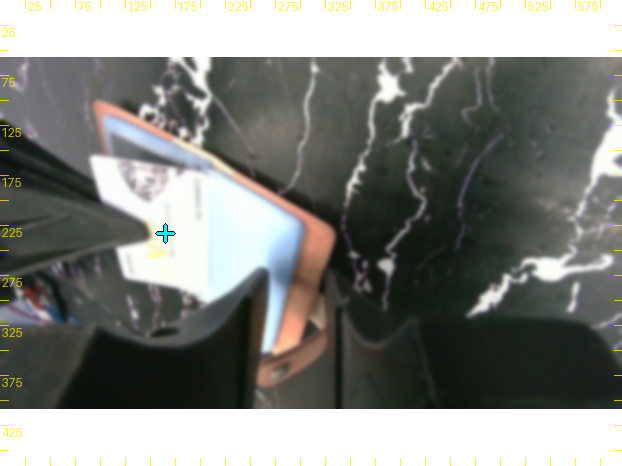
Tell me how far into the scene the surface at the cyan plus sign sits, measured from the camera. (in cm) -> About 17.3 cm
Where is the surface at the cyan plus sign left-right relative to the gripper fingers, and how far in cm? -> 7.2 cm left
